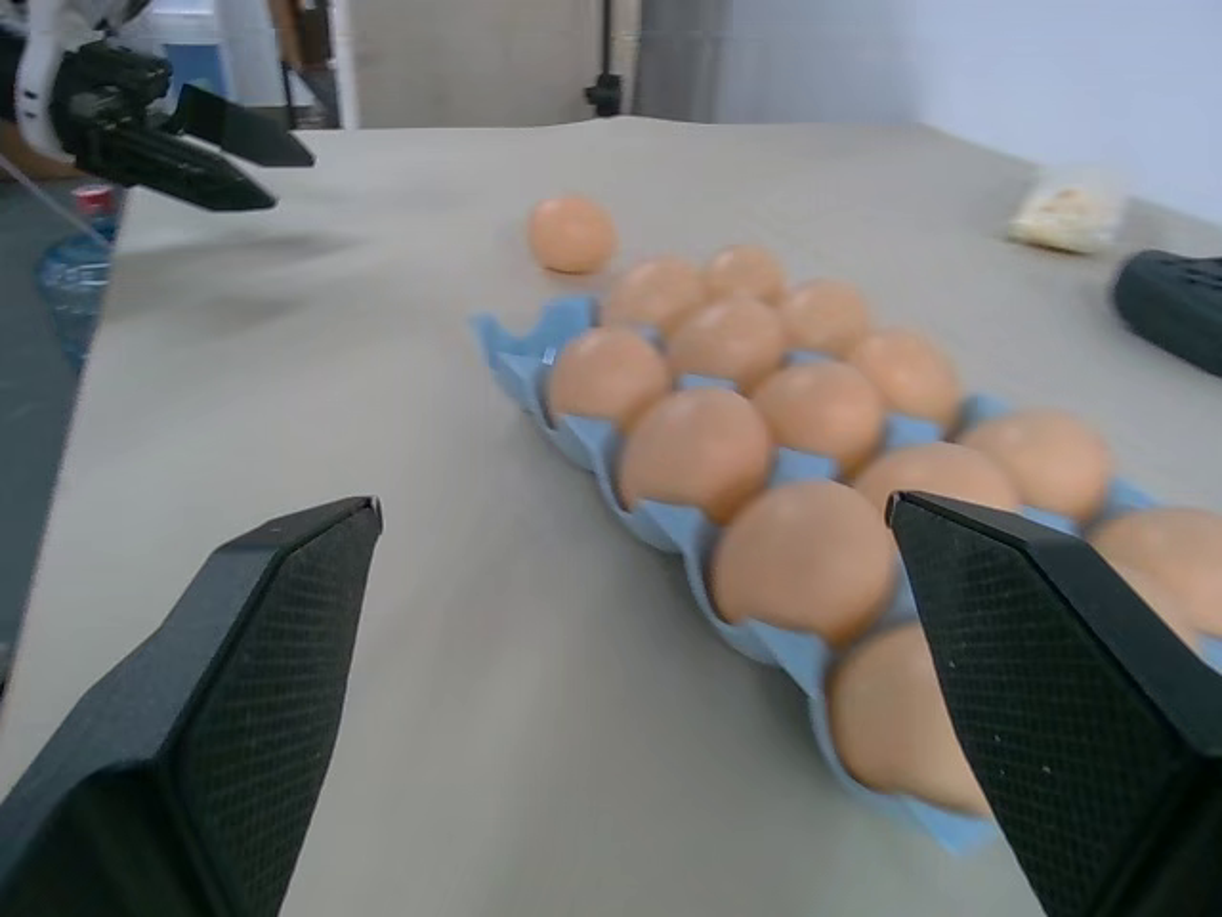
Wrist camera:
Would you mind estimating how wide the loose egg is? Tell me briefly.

It's about 0.050 m across.

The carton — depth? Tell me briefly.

Somewhere near 0.230 m.

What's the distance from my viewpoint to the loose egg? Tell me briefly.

The loose egg sits about 0.399 m away.

